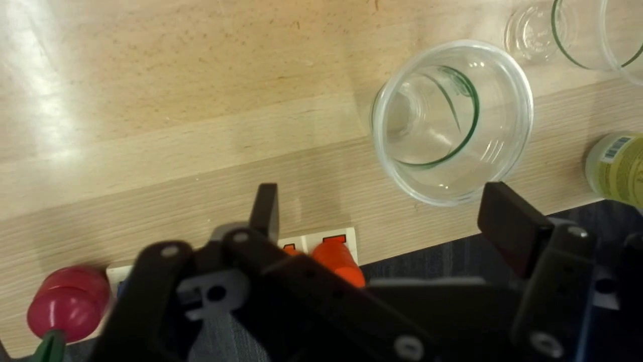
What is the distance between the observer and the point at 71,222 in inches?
11.95

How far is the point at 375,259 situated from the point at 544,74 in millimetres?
234

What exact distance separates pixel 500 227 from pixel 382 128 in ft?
0.31

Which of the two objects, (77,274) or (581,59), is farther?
(581,59)

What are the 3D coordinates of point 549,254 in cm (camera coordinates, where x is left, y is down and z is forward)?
(-6.0, 1.9, 9.8)

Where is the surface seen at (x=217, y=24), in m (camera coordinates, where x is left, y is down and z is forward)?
(0.081, -0.122, 0.285)

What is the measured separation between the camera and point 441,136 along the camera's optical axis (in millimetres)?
340

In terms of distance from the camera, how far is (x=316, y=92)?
0.31m

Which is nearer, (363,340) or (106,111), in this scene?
(363,340)

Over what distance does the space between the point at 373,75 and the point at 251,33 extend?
0.11 metres

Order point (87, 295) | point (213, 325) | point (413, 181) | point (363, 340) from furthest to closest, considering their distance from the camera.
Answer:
point (213, 325), point (87, 295), point (413, 181), point (363, 340)

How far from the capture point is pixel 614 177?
1.123ft

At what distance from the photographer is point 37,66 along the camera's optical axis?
0.27 metres

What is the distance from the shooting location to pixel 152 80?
0.29m

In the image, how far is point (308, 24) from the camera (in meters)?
0.30

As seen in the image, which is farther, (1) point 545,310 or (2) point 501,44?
(2) point 501,44

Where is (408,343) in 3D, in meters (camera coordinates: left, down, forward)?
(-0.015, 0.029, 0.067)

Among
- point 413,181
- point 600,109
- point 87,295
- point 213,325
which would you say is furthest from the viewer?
point 213,325

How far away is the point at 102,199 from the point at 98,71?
102mm

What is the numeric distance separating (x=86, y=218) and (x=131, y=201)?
0.04 m

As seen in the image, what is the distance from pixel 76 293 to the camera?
0.28m

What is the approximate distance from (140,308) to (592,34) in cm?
41.6

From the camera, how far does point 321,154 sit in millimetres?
325
